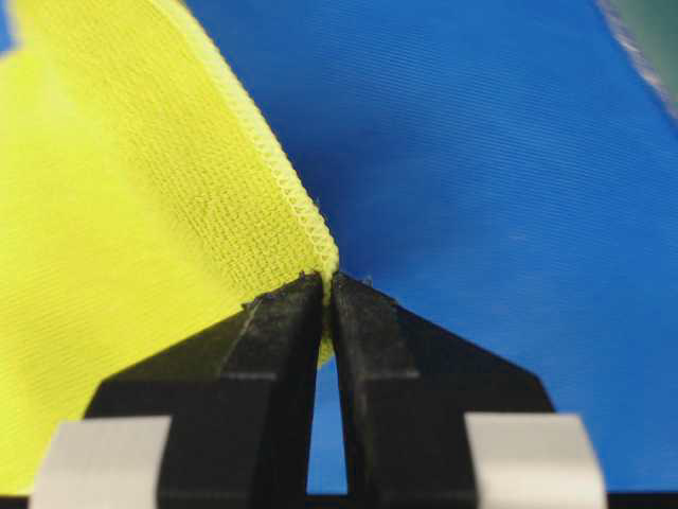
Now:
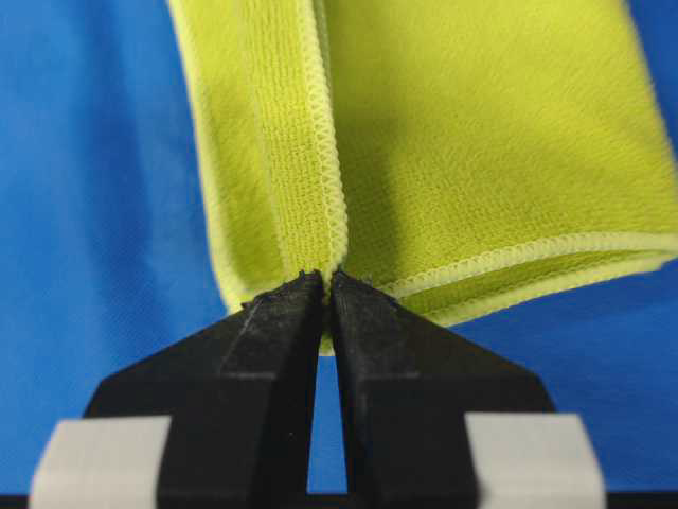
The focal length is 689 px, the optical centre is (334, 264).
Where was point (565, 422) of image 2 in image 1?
on the gripper
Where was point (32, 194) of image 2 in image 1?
out of view
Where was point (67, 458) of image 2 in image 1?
on the gripper
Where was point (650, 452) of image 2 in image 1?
out of view
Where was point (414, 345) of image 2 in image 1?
on the gripper
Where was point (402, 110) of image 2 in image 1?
out of view
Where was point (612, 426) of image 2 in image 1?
out of view
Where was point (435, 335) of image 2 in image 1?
on the gripper
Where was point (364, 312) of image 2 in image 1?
on the gripper
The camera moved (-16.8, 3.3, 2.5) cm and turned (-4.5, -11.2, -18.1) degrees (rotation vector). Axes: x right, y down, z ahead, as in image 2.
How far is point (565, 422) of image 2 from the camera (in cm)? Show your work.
Same point in image 1: it moves with the camera, so can't triangulate
Estimated depth ~ 7.4 cm
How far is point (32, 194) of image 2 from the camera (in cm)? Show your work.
Same point in image 1: out of view, so can't triangulate
Estimated depth ~ 23.5 cm
